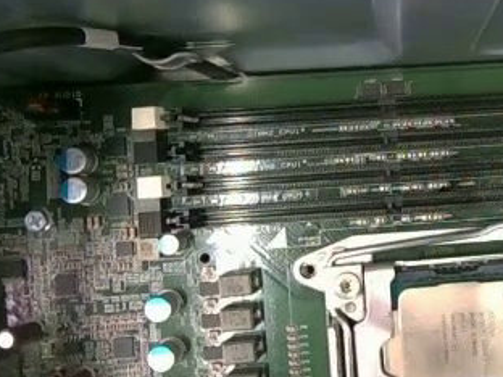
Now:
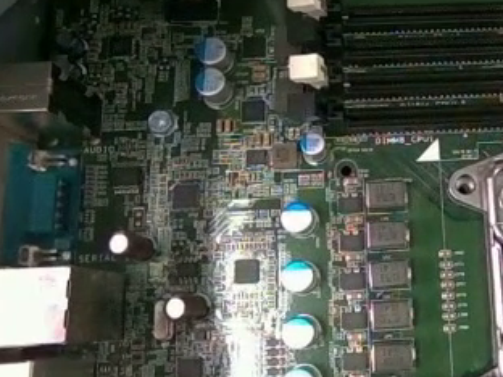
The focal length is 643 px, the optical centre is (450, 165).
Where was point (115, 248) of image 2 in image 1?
[3, 344]
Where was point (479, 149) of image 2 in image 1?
[321, 235]
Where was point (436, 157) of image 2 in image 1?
[283, 244]
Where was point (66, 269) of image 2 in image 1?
out of view
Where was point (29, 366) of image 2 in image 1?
out of view
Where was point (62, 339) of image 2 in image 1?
out of view
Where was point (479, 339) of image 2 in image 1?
out of view
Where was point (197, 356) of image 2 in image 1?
out of view
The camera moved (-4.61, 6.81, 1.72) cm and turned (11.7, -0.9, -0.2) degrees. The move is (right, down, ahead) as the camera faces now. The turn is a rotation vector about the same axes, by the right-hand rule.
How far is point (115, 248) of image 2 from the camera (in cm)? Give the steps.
Same point in image 1: (3, 344)
Lens distortion: too large to triangulate
Depth by eye: about 15.4 cm
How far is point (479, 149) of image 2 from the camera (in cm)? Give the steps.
Same point in image 1: (321, 235)
Lens distortion: small
With the camera's turn undone = (321, 235) rotated by (-11.7, 0.9, 0.2) degrees = (326, 372)
Disparity in y = 372 - 149 = 223 px
Pixels from centre = 372 - 165 = 207 px
Depth = (focal length * move down - pixels from centre * move ahead) / disparity = (643 * 6.81 - 207 * 1.72) / 223 = (4378.83 - 356.04) / 223 = 4022.79 / 223 = 18.0 cm
